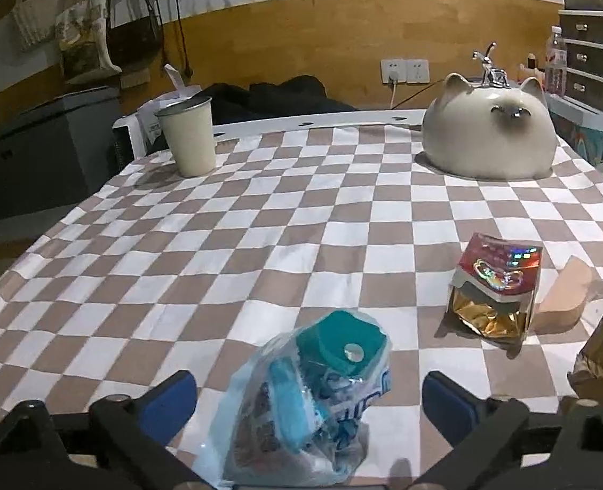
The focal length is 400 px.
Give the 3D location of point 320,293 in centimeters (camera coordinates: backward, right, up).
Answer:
(-28.1, 1.3, -3.4)

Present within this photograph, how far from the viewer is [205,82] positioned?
1400 millimetres

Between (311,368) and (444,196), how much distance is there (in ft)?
1.034

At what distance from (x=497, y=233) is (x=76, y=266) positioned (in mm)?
414

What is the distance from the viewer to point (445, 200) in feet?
1.270

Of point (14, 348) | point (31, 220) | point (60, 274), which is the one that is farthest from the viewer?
point (31, 220)

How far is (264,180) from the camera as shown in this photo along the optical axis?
19.51 inches

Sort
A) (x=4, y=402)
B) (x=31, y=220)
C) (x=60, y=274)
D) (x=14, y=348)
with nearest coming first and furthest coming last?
1. (x=4, y=402)
2. (x=14, y=348)
3. (x=60, y=274)
4. (x=31, y=220)

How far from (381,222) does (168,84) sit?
1.330 m

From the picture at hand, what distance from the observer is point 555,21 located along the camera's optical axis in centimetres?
110.9

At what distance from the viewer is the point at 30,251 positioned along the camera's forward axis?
40.7 cm

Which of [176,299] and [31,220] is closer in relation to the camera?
[176,299]

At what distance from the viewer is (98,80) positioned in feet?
4.510

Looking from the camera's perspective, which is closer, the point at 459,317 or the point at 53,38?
the point at 459,317

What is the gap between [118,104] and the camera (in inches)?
55.70

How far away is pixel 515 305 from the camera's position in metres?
0.207

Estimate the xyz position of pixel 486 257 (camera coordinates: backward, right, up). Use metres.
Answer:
(-0.249, 0.124, -0.006)

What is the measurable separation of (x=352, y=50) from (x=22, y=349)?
4.466ft

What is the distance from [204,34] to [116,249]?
1232mm

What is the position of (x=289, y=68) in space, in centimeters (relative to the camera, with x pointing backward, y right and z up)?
(-135.4, -4.6, 64.4)

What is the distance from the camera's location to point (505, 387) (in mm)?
185

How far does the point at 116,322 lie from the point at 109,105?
54.44 inches

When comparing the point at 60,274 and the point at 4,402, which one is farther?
the point at 60,274
